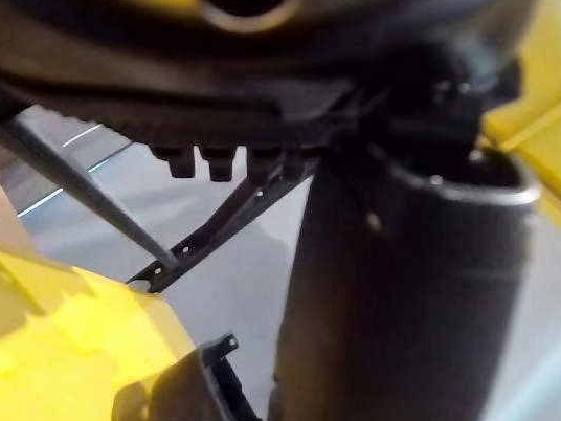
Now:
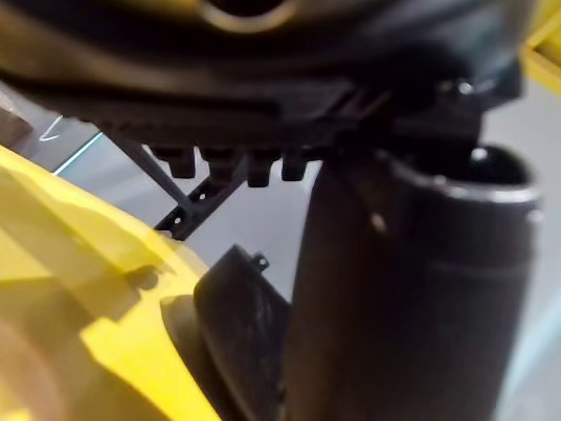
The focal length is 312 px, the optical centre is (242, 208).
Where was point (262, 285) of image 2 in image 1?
[211, 401]
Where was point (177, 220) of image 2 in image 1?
[157, 270]
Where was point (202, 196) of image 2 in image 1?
[185, 249]
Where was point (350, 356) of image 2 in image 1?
on the gripper
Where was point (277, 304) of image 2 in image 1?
out of view
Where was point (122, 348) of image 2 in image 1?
out of view
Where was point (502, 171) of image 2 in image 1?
on the gripper
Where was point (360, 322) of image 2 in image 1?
on the gripper
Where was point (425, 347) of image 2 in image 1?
on the gripper
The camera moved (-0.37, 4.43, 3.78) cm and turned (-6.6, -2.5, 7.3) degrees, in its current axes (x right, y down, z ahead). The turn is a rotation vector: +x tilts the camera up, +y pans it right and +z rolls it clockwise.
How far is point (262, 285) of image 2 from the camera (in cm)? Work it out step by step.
In image 1: (211, 401)
Lens distortion: small
With the camera's turn undone = (211, 401) rotated by (6.6, 2.5, -7.3) degrees = (247, 356)
Disparity in y = 356 − 285 = 71 px
Pixels from centre = 356 − 208 = 148 px
Depth = (focal length × move down − pixels from centre × move ahead) / disparity = (312 × 4.43 − 148 × 3.78) / 71 = (1382.16 − 559.44) / 71 = 822.72 / 71 = 11.6 cm
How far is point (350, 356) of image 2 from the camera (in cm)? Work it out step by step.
In image 1: it moves with the camera, so can't triangulate
Depth by eye ≈ 5.7 cm
